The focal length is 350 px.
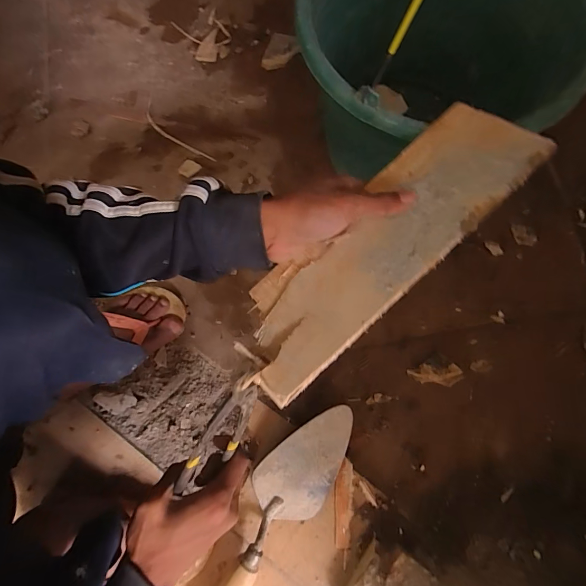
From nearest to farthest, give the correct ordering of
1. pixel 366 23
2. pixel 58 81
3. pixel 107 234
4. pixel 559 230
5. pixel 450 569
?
pixel 107 234 < pixel 450 569 < pixel 366 23 < pixel 559 230 < pixel 58 81

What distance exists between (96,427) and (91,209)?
0.33 meters

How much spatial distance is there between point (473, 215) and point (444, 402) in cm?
29.1

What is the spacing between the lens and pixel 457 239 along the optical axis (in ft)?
0.86

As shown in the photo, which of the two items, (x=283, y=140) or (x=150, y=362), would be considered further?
(x=283, y=140)

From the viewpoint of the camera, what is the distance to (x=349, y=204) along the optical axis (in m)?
0.26

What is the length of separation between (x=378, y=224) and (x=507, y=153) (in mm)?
116

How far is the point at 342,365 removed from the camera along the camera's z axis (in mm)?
479

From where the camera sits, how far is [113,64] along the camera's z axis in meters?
0.64

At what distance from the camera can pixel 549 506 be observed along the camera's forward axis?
1.373 ft

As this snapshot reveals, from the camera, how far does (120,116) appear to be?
1.966ft

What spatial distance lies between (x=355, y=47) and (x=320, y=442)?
502mm

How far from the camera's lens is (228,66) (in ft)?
2.02

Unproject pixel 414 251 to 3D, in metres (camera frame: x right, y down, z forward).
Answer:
(0.091, -0.032, 0.263)

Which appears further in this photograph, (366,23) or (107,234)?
(366,23)

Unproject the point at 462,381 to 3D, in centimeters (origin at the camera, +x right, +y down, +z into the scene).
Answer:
(22.6, 11.9, 46.6)

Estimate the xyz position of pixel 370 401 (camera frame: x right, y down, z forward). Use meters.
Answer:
(0.104, 0.146, 0.469)

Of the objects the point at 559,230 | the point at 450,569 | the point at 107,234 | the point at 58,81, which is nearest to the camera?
the point at 107,234

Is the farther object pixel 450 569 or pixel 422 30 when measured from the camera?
pixel 422 30

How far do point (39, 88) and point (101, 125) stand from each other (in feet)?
0.51

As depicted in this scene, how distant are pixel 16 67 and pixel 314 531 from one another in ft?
3.02

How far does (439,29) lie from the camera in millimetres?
479

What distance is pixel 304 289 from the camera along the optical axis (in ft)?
0.89
